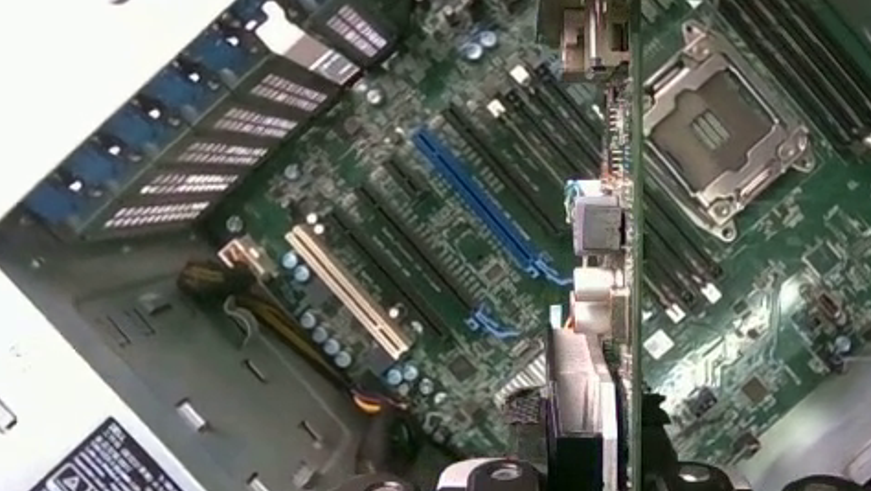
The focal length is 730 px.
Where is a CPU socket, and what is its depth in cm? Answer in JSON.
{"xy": [723, 138], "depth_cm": 38.2}
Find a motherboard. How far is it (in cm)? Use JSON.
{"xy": [405, 225], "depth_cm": 37.8}
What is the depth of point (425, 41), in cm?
38.0
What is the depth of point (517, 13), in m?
0.379
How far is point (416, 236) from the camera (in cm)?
38.2
